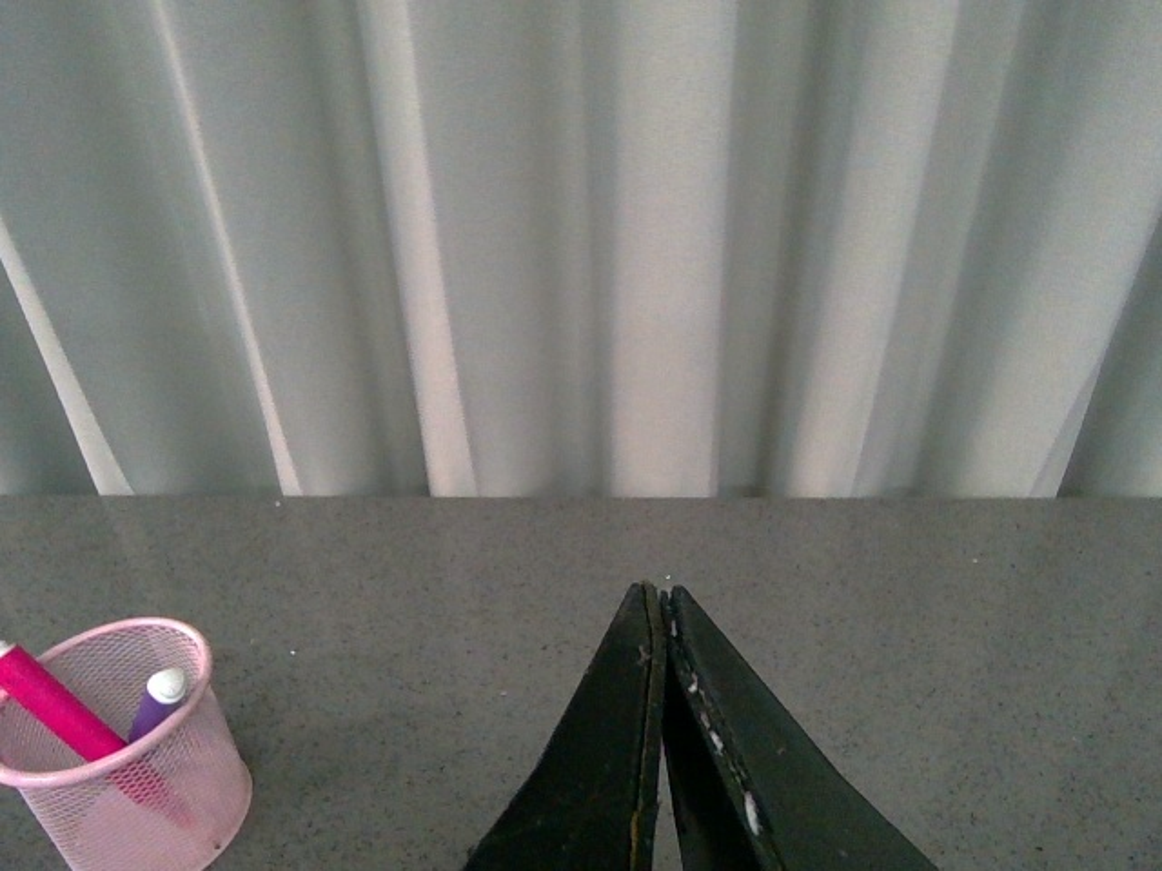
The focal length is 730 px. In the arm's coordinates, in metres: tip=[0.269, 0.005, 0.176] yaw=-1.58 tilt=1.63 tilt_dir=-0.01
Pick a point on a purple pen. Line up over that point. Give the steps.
Purple pen: at (164, 694)
Where the gripper would land: below the image
Gap right in the image ≈ -0.185 m
Gap up in the image ≈ 0.135 m
Image right, in the arm's axes = (cos(yaw), sin(yaw)) = (cos(-1.58), sin(-1.58)) = (-0.009, -1.000)
Image up, in the arm's axes = (-sin(yaw), cos(yaw)) = (1.000, -0.009)
Move = gap right · image right + gap up · image up = -0.185 · (-0.009, -1.000) + 0.135 · (1.000, -0.009) = (0.137, 0.184) m
New position = tip + move = (0.269, 0.005) + (0.137, 0.184) = (0.406, 0.189) m
Length of the move = √(0.137² + 0.184²) = 0.229 m
Lined up to begin with (within 0.02 m)? 0.229 ≥ 0.02, so no
